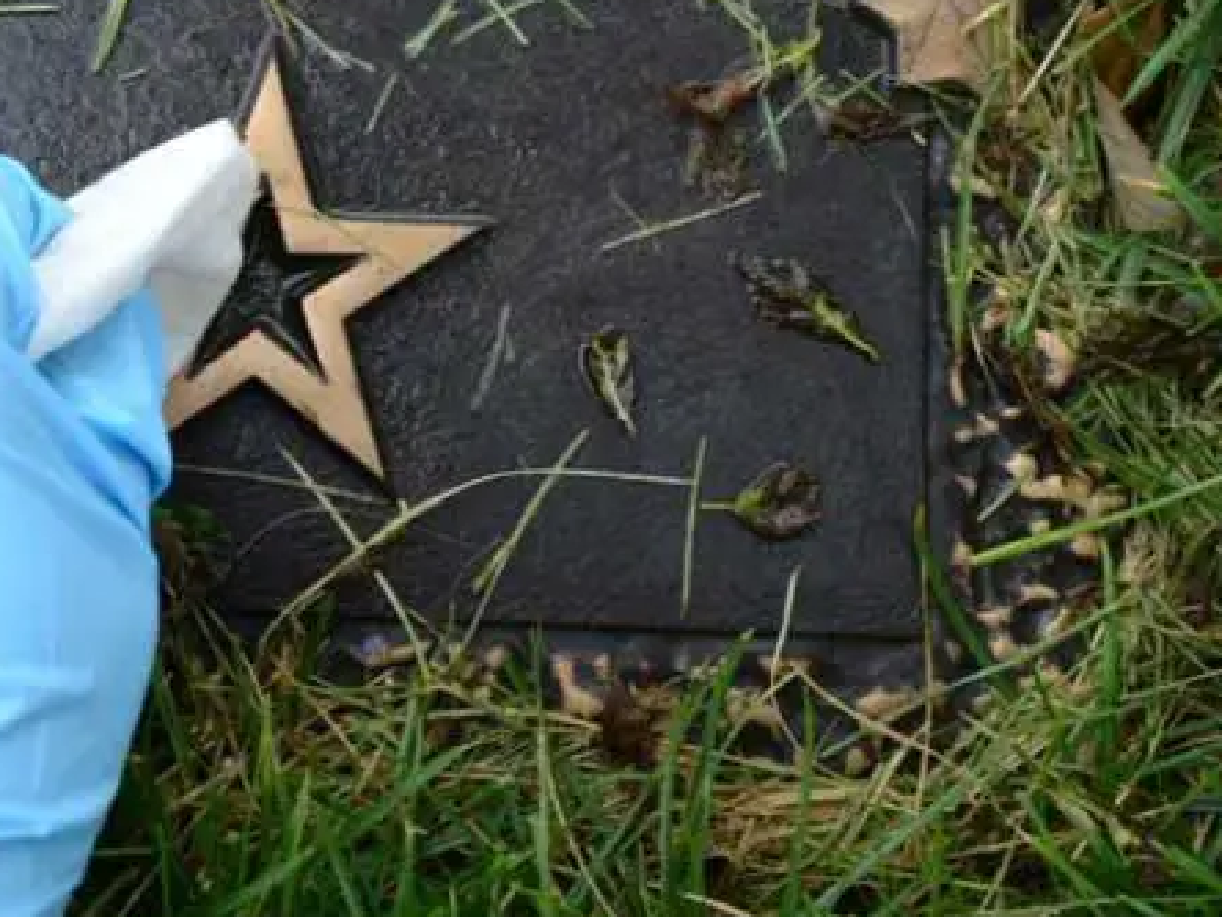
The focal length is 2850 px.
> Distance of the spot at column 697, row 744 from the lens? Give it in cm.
46.8 centimeters
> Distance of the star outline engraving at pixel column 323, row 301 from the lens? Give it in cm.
46.6 centimeters
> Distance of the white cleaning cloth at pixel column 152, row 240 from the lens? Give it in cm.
42.2 centimeters
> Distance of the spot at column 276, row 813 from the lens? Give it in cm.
46.1 centimeters
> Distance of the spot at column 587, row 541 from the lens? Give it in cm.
46.9 centimeters
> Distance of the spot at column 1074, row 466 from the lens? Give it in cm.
47.7 centimeters
